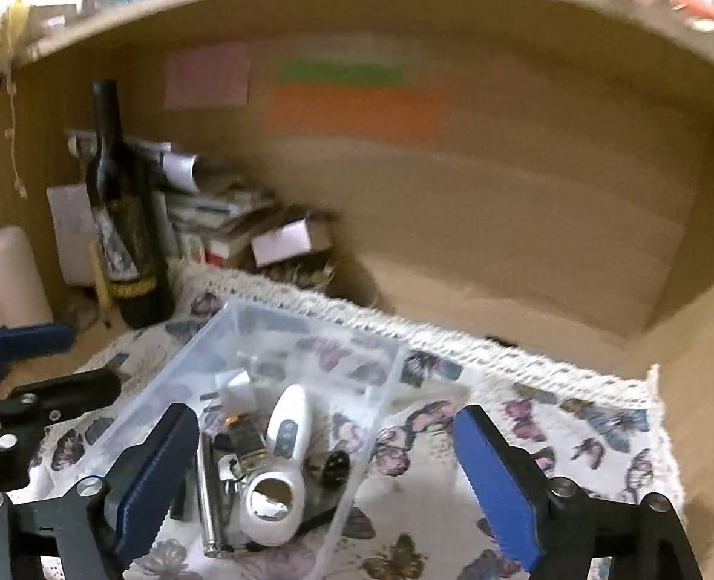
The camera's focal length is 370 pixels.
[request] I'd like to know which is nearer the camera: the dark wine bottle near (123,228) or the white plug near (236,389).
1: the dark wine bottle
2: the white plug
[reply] 2: the white plug
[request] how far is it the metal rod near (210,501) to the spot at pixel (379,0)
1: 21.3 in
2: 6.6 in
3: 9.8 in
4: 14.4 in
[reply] 4: 14.4 in
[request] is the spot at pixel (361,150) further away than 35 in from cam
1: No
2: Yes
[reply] 1: No
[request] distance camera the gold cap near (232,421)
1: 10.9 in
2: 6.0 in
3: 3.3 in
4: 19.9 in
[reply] 1: 10.9 in
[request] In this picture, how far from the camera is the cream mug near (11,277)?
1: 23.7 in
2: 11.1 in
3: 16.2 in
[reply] 2: 11.1 in
